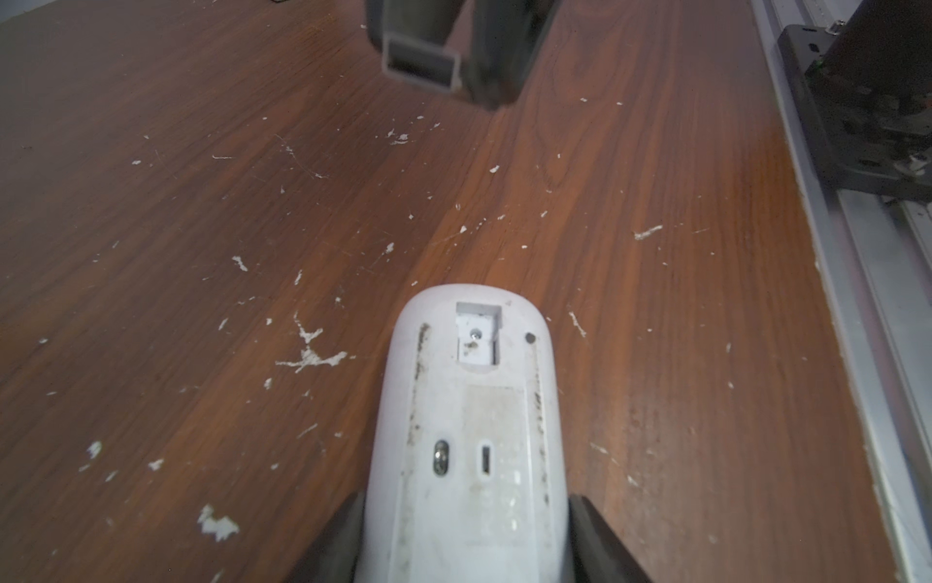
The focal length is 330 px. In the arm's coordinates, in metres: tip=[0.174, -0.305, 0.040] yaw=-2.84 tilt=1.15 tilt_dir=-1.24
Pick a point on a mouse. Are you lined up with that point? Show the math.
Mouse: pixel (466, 430)
Where the gripper would land if it went straight down: (466, 498)
Offset right in the image ≈ 0.001 m
Offset up in the image ≈ 0.013 m
Image right, in the arm's axes = (cos(yaw), sin(yaw)) = (cos(-2.84), sin(-2.84)) = (-0.955, -0.297)
Image up, in the arm's axes = (-sin(yaw), cos(yaw)) = (0.297, -0.955)
Move = offset right × image right + offset up × image up = 0.001 × (-0.955, -0.297) + 0.013 × (0.297, -0.955) = (0.003, -0.013) m
Target = tip + move = (0.174, -0.305) + (0.003, -0.013) = (0.177, -0.318) m
Distance to move = √(0.003² + (-0.013)²) = 0.013 m
Lined up (within 0.02 m)? 0.013 < 0.02, so yes
